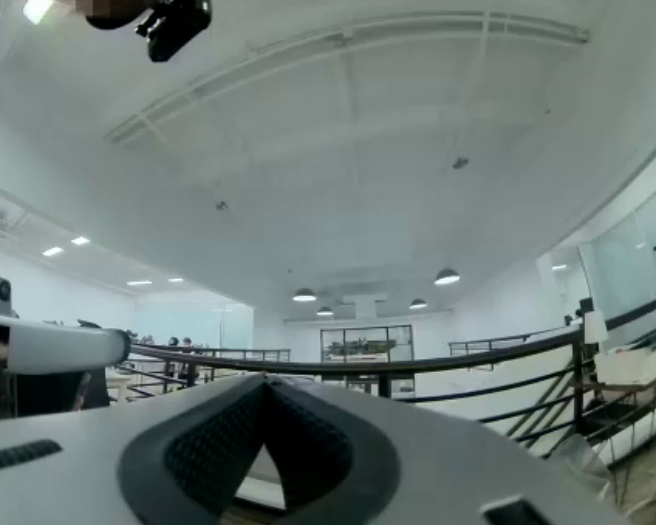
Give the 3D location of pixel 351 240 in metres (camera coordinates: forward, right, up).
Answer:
(5.616, 0.569, 0.506)

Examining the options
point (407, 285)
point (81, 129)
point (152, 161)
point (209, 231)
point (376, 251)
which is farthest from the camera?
point (407, 285)

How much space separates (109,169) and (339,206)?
382.1 cm

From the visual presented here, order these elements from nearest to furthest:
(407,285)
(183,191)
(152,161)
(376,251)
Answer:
(152,161), (183,191), (376,251), (407,285)

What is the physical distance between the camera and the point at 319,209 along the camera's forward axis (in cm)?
444.2

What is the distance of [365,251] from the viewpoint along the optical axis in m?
6.12

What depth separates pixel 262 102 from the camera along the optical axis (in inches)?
90.56

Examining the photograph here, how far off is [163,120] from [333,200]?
3.02 metres

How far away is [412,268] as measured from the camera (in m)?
7.25

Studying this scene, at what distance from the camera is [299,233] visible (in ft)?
16.92

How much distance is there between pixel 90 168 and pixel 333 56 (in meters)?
3.13

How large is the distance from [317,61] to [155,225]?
10.371 ft

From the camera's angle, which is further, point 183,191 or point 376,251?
point 376,251

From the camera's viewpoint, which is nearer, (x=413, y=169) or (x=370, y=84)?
(x=370, y=84)

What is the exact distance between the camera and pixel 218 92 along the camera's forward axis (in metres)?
1.86

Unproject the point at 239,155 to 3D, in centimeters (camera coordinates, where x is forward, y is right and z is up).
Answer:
(297.1, -120.2, 154.0)

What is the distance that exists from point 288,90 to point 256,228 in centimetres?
305.7

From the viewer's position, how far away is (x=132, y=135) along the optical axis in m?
2.00

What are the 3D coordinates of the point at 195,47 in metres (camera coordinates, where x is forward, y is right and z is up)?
(1.392, -1.029, 1.945)

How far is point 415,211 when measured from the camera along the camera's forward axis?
476.5cm

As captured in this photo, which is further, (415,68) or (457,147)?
(457,147)

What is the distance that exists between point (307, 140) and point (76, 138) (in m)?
2.99

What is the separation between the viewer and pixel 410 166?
3.66 meters
